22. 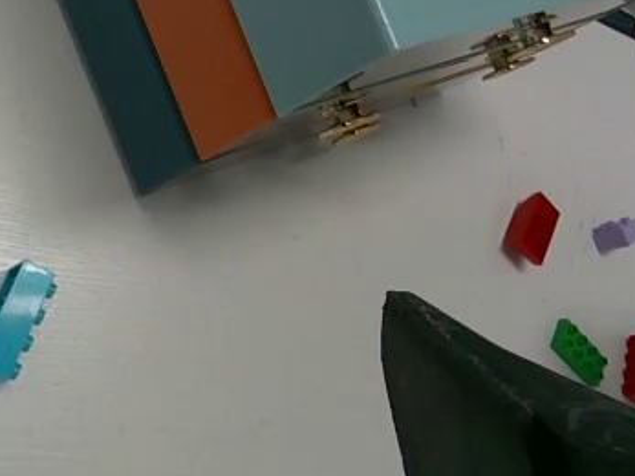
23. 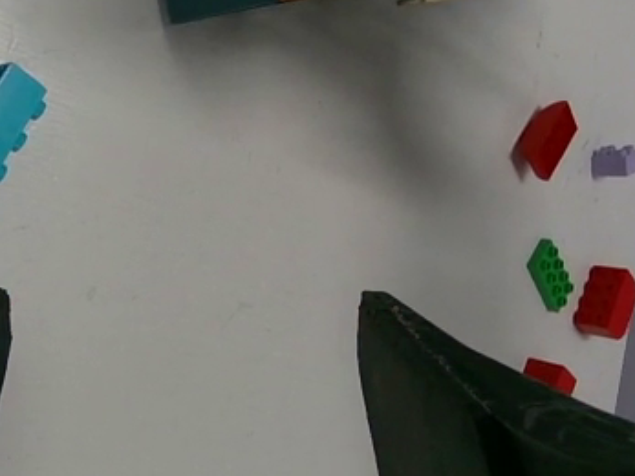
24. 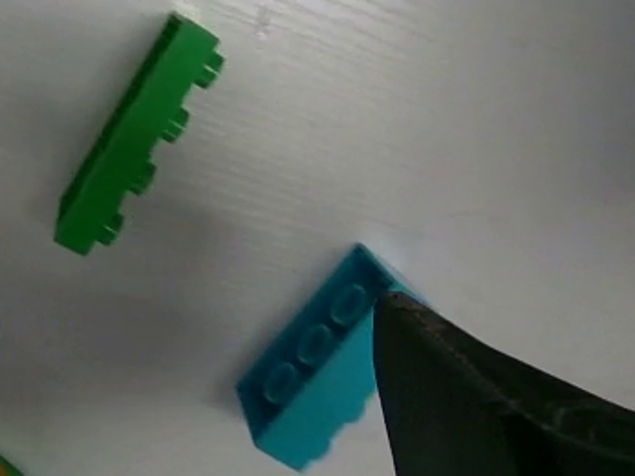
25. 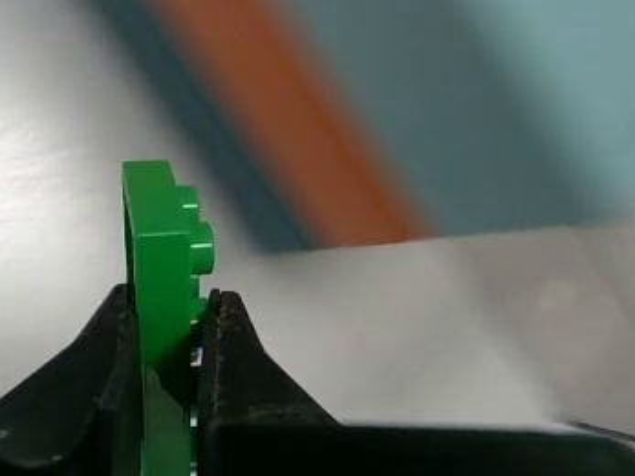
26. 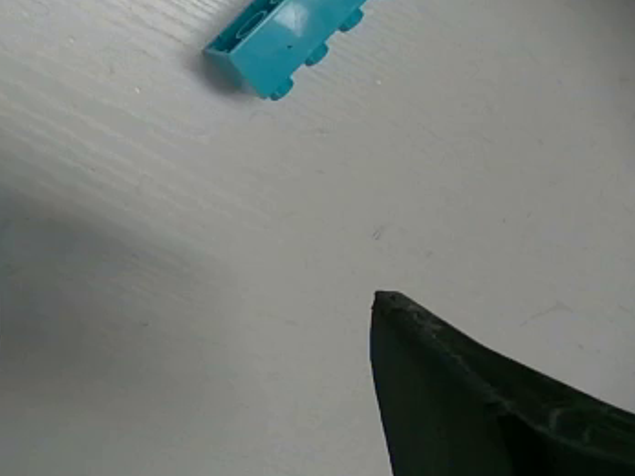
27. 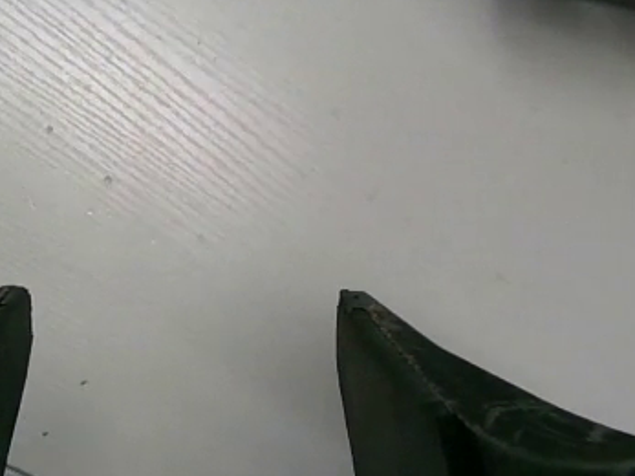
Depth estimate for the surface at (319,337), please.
381mm.
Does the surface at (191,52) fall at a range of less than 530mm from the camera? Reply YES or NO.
YES.
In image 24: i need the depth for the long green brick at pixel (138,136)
169mm.
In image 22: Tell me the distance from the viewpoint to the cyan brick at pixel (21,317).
366mm.
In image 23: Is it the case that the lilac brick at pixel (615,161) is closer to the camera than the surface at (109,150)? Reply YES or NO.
NO.
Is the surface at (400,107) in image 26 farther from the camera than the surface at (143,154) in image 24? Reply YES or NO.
YES.
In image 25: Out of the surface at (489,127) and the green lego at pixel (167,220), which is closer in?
The green lego at pixel (167,220).
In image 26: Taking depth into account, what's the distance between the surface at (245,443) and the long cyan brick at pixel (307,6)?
178mm.
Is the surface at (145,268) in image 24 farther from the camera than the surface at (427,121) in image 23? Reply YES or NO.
NO.
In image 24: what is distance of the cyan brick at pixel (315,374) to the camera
209mm.
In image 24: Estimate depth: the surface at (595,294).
263mm.
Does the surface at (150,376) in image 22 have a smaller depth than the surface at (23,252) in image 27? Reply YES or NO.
NO.
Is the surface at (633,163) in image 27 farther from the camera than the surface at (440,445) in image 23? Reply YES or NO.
YES.
